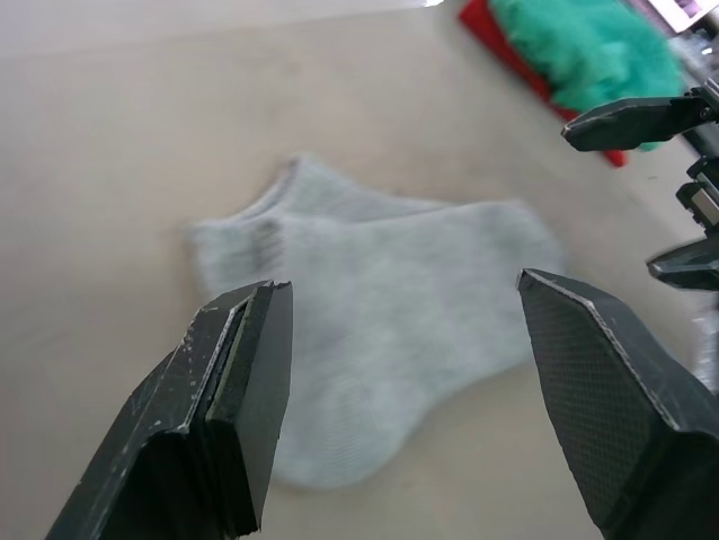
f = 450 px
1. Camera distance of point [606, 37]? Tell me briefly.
The image puts point [606, 37] at a depth of 374 mm.
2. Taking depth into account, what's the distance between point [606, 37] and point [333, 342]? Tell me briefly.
The 3D distance between point [606, 37] and point [333, 342] comes to 383 mm.
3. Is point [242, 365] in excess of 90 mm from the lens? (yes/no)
No.
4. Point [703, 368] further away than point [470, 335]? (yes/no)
Yes.
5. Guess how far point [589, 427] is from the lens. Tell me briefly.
Point [589, 427] is at a depth of 68 mm.
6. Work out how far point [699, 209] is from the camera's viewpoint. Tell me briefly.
The z-distance from the camera to point [699, 209] is 219 mm.
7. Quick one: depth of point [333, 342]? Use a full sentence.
Relative to the camera, point [333, 342] sits at a depth of 156 mm.
